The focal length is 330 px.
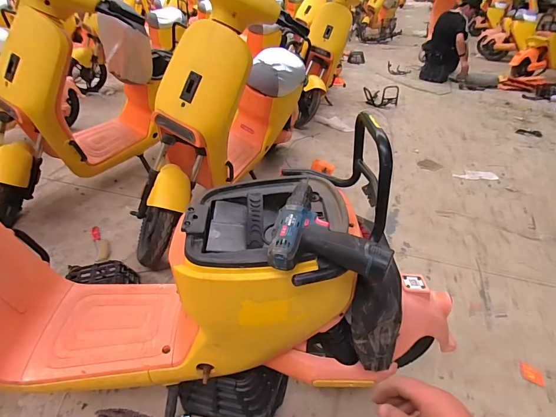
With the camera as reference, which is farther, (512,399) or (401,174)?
(401,174)

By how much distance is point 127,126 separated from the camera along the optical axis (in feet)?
6.790

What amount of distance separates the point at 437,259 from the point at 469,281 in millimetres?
169

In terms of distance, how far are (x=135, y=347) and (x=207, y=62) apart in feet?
3.120

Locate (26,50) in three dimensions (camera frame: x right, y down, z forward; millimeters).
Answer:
(-1035, -651, 1376)

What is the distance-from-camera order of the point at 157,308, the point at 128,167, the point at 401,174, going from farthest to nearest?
the point at 401,174, the point at 128,167, the point at 157,308

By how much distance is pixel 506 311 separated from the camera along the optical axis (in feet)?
4.807

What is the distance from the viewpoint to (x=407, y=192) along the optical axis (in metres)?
2.270

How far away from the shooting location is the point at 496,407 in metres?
1.102

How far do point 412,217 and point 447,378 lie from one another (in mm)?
1023

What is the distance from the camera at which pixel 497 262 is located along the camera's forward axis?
1.738 m

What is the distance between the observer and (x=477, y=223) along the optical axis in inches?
80.70

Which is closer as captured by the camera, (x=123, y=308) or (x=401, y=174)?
(x=123, y=308)

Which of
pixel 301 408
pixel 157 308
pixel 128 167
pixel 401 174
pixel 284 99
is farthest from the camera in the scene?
pixel 401 174

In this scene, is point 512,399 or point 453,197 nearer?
point 512,399

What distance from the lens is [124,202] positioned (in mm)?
1966

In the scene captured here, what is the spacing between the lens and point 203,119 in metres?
1.266

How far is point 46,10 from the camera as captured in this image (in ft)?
4.446

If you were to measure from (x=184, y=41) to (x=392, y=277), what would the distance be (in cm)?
106.8

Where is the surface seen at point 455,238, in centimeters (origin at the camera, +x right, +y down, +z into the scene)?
(99.3, 16.6, 186.9)

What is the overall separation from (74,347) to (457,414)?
0.854 metres

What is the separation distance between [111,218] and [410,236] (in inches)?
65.15

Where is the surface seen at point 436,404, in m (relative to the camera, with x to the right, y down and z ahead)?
(0.169, 0.210, 0.356)
